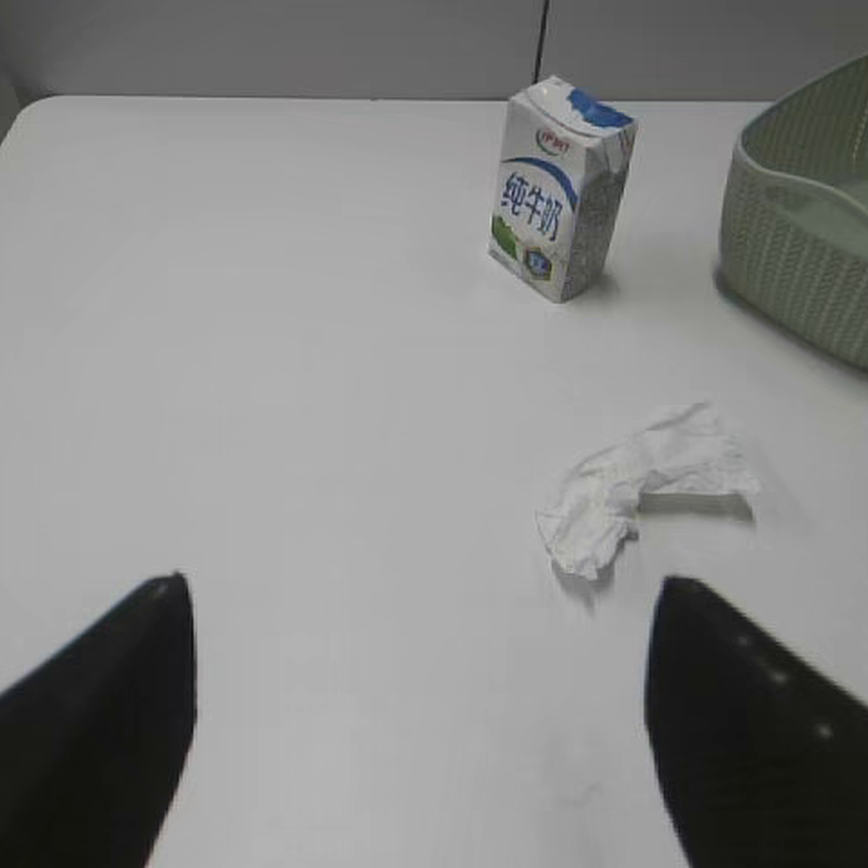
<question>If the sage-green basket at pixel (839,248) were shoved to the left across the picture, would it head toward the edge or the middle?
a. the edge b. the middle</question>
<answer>b.</answer>
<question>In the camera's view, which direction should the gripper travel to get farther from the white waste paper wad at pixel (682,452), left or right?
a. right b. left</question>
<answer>b.</answer>
